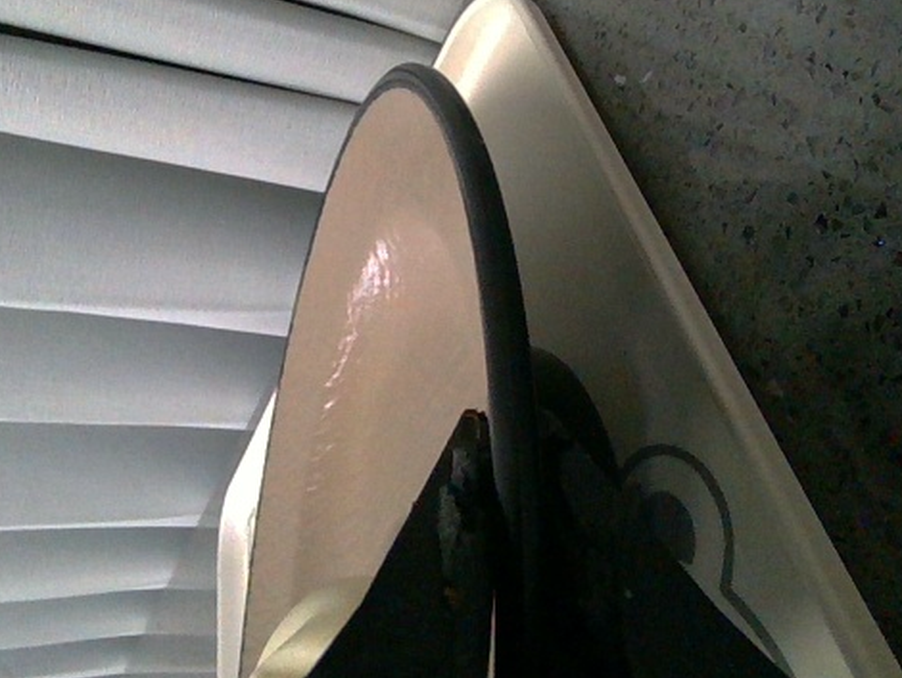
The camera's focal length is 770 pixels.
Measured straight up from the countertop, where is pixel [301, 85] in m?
~0.045 metres
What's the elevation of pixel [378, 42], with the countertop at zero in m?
~0.023 metres
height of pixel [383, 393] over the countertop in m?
~0.029 metres
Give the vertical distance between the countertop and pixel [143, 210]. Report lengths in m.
~0.090 metres
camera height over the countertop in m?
~0.116 metres
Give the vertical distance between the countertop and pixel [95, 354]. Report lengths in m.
~0.096 metres
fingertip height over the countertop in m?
~0.063 metres
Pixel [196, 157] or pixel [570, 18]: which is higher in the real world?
pixel [196, 157]
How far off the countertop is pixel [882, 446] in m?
~0.000 metres
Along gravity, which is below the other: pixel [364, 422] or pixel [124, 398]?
pixel [364, 422]
